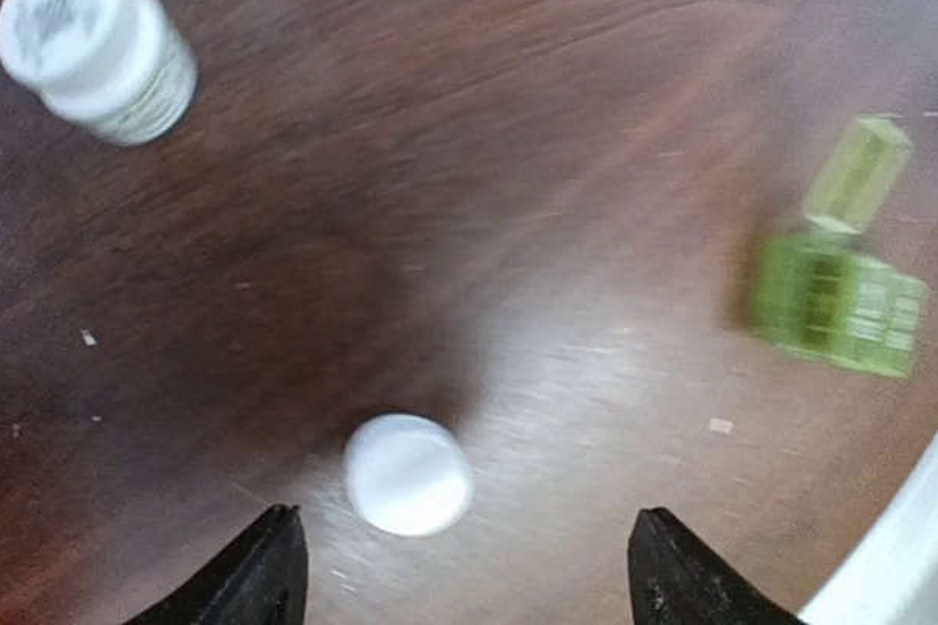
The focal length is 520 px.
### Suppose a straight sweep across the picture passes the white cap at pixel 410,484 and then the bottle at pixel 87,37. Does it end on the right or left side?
Left

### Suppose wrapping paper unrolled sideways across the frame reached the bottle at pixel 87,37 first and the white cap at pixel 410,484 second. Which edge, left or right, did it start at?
Left

